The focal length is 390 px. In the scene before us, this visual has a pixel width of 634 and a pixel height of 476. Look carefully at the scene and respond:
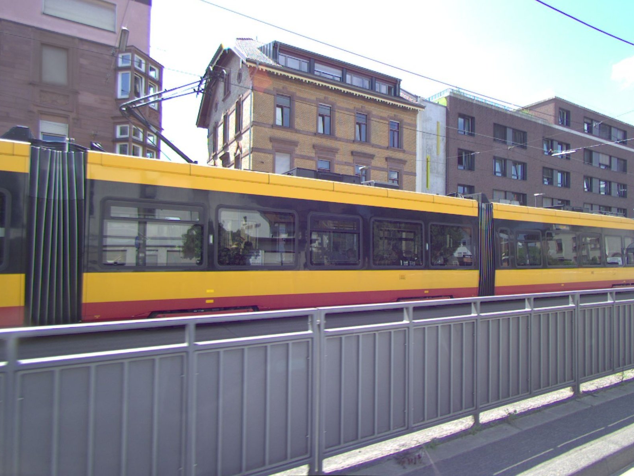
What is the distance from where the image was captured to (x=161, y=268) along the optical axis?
7.62 m

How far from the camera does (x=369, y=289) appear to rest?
996cm

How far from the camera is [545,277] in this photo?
1369cm

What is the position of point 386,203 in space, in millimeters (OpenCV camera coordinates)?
(1843, -881, 10297)

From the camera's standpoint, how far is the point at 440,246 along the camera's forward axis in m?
11.5

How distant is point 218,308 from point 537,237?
449 inches

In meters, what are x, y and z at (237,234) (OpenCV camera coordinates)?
(-2.17, -0.08, 10.79)

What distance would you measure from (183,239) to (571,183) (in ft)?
144

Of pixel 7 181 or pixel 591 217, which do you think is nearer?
pixel 7 181

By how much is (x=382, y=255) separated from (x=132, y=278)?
20.6ft

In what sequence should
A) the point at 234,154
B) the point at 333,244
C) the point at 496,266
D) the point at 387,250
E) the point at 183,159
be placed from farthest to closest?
1. the point at 234,154
2. the point at 496,266
3. the point at 387,250
4. the point at 333,244
5. the point at 183,159

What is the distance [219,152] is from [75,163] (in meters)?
24.0

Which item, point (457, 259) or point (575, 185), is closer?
point (457, 259)

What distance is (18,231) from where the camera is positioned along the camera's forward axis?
262 inches

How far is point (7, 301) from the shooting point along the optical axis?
654 centimetres

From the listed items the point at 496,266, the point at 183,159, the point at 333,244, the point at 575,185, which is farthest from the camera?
the point at 575,185

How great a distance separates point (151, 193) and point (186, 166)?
843 mm

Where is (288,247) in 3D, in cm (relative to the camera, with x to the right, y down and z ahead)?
(-64, 22, 908)

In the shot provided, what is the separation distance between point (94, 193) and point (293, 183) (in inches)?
154

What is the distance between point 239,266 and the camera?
8305 millimetres

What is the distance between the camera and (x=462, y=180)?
32.8 m

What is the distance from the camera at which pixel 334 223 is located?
10375 millimetres

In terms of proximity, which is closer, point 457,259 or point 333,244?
point 333,244
